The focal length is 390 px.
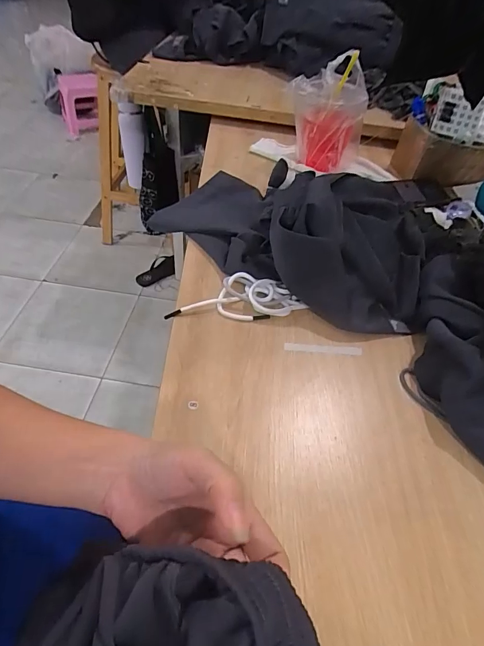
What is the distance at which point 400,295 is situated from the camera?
0.537 metres

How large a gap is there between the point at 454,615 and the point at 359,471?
12.8cm

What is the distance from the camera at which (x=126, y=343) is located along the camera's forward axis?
1.418 metres

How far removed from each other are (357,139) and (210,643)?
0.865 m

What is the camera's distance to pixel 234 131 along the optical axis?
0.948 meters

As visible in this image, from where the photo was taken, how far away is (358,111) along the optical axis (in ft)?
2.328

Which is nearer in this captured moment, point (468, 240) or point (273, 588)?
point (273, 588)

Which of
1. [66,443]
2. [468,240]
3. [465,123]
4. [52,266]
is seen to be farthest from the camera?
[52,266]

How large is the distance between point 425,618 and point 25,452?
0.334 m

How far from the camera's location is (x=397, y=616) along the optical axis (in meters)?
0.314

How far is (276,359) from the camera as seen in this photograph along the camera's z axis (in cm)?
48.3

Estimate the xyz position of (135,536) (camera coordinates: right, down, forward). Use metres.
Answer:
(-0.070, 0.139, 0.256)

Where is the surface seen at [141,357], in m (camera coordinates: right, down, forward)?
(-0.356, 0.121, 1.392)

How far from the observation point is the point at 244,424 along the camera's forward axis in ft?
1.376

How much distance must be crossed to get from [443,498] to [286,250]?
32.1 centimetres

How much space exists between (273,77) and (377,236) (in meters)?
0.732

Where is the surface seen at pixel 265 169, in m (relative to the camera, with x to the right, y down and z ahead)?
(0.048, -0.319, 0.818)

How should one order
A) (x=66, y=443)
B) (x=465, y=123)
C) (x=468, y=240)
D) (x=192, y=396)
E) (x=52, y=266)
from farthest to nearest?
(x=52, y=266)
(x=465, y=123)
(x=468, y=240)
(x=192, y=396)
(x=66, y=443)

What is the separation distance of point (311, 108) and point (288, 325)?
446mm

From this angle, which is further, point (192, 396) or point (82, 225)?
point (82, 225)

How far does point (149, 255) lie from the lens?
1.777 metres

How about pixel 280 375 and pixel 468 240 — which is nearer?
pixel 280 375

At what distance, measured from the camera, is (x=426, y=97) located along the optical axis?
29.53 inches
